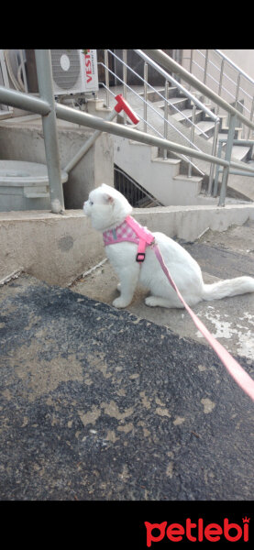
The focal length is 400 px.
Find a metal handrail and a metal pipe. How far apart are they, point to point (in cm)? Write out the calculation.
Metal handrail: pixel (166, 103), depth ≈ 434.2 cm
Metal pipe: pixel (49, 130), depth ≈ 189.9 cm
Difference in the image plane ≈ 140.6 cm
Depth difference = 434.2 − 189.9 = 244.3 cm
Total distance = √(difference in the image plane² + depth difference²) = √(140.6² + 244.3²) = 281.9 cm
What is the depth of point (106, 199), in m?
1.903
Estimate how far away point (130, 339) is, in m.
1.584
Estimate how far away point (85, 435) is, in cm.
129.7
